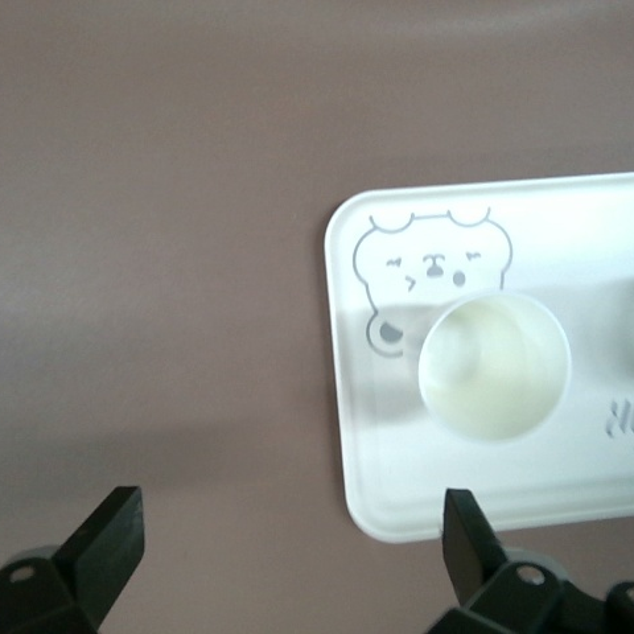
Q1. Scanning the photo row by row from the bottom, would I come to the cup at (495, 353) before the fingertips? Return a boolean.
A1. false

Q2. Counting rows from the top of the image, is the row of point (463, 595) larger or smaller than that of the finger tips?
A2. larger

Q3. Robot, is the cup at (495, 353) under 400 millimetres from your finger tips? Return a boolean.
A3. true

